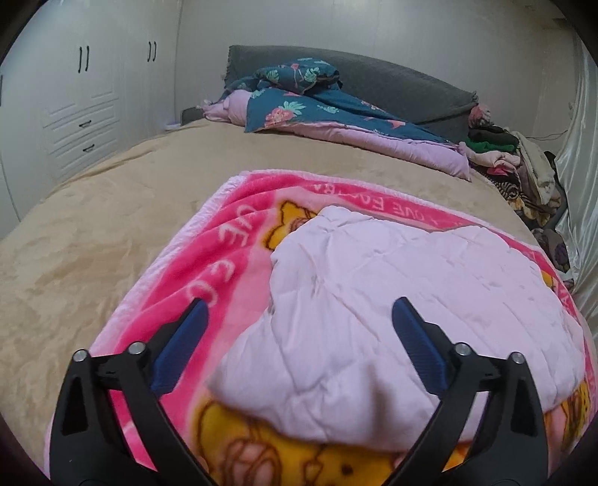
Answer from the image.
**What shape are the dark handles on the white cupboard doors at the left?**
Thin, straight bars

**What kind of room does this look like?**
It looks like a bedroom, with a large bed covered in a tan sheet.

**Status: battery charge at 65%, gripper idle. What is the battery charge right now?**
65%

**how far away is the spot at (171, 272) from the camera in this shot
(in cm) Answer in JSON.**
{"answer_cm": 28.5}

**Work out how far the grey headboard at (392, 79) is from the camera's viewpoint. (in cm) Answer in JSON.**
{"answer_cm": 140.1}

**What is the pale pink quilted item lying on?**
It is lying on a bright pink blanket with yellow cartoon figures.

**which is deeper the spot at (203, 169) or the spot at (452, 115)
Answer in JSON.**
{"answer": "spot at (452, 115)"}

